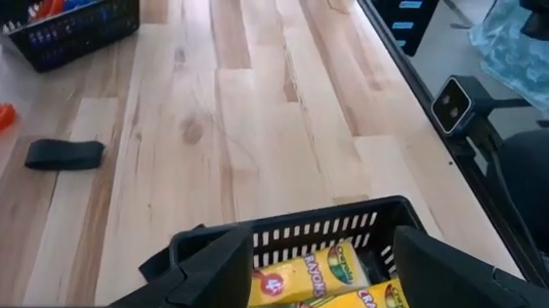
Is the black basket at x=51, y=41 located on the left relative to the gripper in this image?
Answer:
yes
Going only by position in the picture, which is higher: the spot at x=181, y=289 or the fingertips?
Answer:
The fingertips.
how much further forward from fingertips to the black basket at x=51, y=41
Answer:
0.264 m forward.
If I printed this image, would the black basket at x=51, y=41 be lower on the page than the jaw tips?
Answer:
No.
